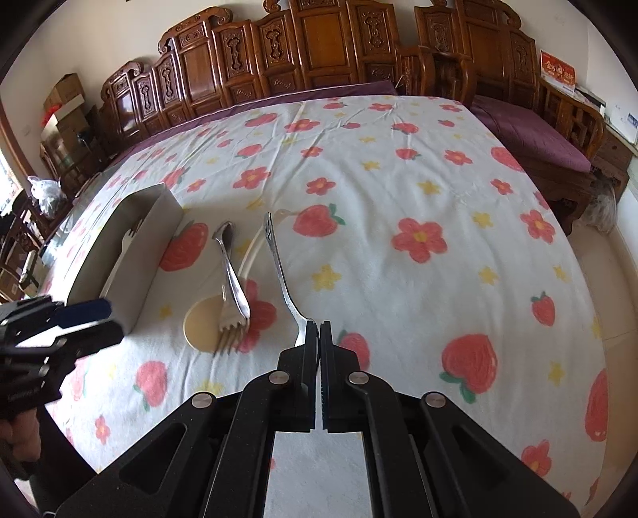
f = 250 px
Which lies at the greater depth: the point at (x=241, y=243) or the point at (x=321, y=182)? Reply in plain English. The point at (x=321, y=182) lies farther out.
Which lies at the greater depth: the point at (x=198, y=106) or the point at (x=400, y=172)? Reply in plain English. The point at (x=198, y=106) lies farther out.
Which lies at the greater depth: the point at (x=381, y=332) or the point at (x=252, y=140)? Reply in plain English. The point at (x=252, y=140) lies farther out.
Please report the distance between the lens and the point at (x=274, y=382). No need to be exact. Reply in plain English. Maybe 75 mm.
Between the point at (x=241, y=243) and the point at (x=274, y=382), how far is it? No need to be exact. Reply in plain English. Approximately 204 mm.
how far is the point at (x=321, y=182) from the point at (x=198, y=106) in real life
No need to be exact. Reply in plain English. I'd say 1332 mm.
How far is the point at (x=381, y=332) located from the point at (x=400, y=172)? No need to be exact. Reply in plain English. Looks like 210 mm.
